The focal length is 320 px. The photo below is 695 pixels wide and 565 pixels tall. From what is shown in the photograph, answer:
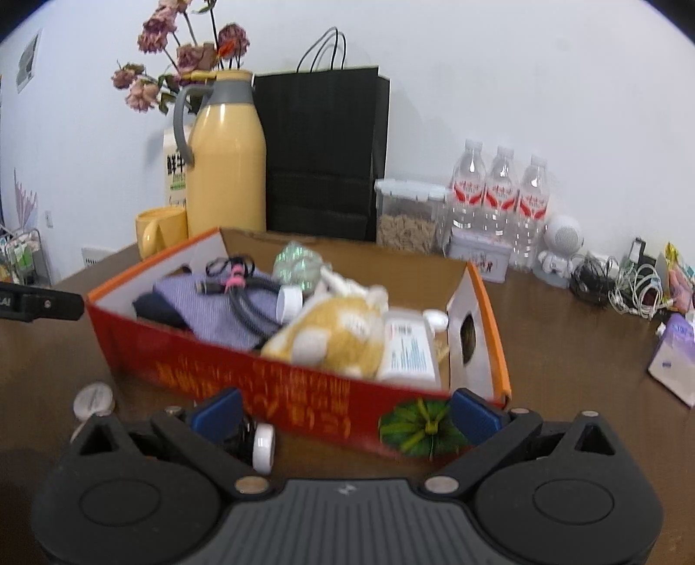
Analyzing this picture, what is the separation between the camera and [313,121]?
485 millimetres

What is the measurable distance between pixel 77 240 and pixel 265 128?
43.89 inches

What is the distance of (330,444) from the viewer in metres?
0.207

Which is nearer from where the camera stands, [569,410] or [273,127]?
[569,410]

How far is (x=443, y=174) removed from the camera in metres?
0.566

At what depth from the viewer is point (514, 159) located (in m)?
0.503

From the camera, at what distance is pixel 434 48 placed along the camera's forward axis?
443 mm

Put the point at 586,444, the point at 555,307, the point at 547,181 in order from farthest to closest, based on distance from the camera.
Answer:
the point at 547,181, the point at 555,307, the point at 586,444

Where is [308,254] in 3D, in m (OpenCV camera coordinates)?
(-0.045, -0.067, 0.357)

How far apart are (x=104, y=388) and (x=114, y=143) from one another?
98.7cm

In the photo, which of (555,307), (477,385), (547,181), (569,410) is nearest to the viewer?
(477,385)

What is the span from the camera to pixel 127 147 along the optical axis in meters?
0.729

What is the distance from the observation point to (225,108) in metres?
0.393

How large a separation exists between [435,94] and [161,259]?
0.543 metres

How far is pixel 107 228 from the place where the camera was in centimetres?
90.4

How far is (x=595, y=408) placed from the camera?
0.240 metres

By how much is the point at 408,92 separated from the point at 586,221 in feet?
1.431

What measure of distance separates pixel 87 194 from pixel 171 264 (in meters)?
1.048

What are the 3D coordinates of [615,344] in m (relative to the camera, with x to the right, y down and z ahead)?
(0.385, 0.044, 0.348)

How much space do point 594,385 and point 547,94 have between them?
1.726ft

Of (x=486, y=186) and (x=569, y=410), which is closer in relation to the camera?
(x=569, y=410)

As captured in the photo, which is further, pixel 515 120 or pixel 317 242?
pixel 515 120

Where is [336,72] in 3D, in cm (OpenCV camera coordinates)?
(-2.1, -40.3, 43.1)
